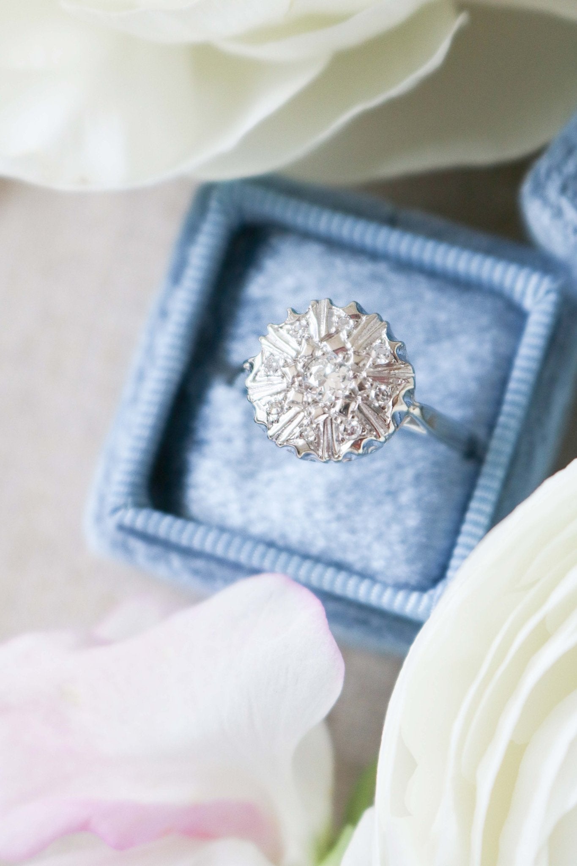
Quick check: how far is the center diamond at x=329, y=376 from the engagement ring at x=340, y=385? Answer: around 1 mm
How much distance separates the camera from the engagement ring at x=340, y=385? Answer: around 100 mm
